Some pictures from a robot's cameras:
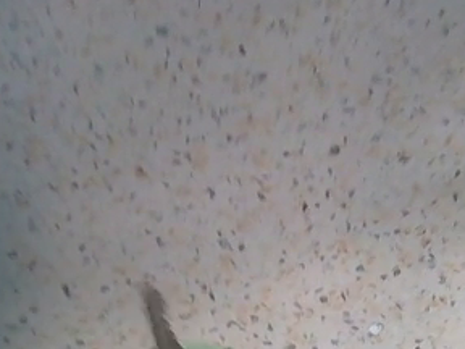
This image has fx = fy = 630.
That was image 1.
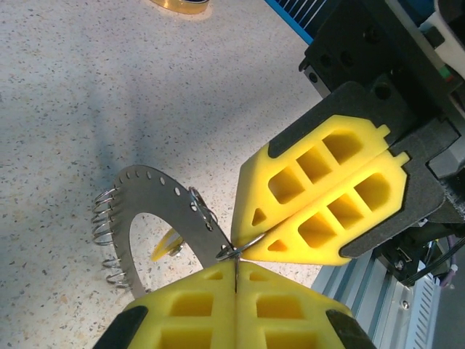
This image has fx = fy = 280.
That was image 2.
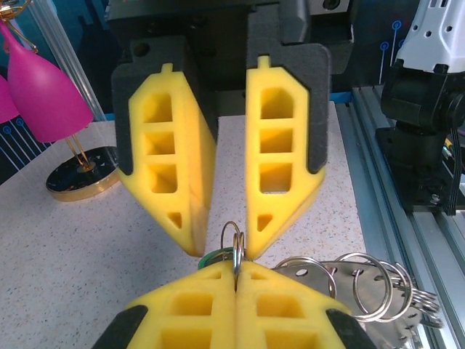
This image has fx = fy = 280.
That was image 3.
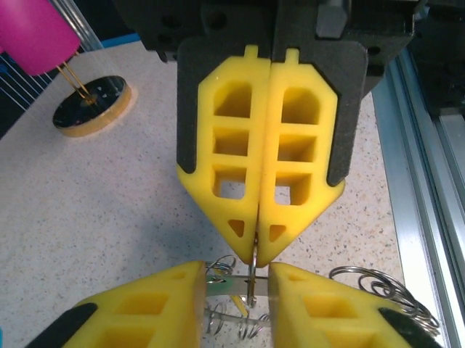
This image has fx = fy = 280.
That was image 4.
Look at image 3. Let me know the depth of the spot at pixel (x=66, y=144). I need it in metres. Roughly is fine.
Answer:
0.71 m.
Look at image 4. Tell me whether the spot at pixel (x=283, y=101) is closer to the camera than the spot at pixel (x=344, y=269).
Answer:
Yes.
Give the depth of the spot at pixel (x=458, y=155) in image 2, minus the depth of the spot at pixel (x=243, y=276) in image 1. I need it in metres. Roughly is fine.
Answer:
-0.12 m.
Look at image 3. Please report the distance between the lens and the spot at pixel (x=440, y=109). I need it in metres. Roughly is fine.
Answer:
0.32 m.
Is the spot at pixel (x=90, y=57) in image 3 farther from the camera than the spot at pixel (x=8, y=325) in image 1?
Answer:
Yes.
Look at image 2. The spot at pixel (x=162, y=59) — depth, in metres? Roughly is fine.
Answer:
0.39 m.
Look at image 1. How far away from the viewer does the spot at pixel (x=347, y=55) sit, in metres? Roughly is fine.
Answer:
0.23 m.
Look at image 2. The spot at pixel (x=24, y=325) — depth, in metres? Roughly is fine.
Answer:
0.19 m.
